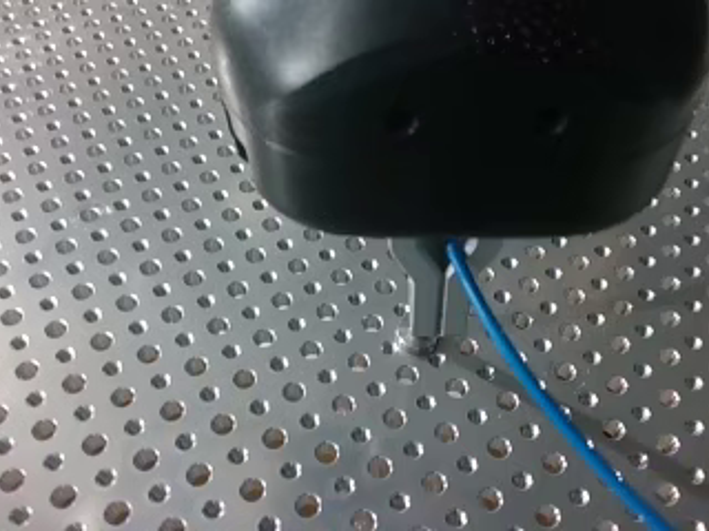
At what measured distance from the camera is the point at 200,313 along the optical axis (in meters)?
0.28

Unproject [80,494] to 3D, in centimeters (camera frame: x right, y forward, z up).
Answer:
(-9.3, 23.4, -7.8)

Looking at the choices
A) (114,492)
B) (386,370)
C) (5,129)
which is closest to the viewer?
(114,492)

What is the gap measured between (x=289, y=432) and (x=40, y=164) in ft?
0.63

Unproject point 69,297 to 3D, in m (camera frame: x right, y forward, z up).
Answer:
(-0.118, 0.287, -0.014)

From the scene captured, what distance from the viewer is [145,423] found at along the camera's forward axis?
251 mm

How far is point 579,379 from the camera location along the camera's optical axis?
263 mm

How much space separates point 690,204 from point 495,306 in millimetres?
122

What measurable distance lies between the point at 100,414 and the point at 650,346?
21.8cm

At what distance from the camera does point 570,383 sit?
10.28 inches

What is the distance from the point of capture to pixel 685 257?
303 millimetres

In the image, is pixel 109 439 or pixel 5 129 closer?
pixel 109 439

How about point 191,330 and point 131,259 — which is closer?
point 191,330

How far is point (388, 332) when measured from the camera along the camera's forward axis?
27.7 cm

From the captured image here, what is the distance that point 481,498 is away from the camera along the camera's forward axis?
23.3cm

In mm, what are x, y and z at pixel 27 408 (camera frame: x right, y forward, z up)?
(-120, 255, -53)

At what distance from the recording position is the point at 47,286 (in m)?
0.29

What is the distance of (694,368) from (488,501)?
10.5 centimetres

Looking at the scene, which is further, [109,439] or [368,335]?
[368,335]

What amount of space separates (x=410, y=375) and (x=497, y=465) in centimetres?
4.8

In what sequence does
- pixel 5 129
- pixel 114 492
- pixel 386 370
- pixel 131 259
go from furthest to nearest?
pixel 5 129
pixel 131 259
pixel 386 370
pixel 114 492

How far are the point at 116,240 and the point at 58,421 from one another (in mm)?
89

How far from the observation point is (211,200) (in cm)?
32.4
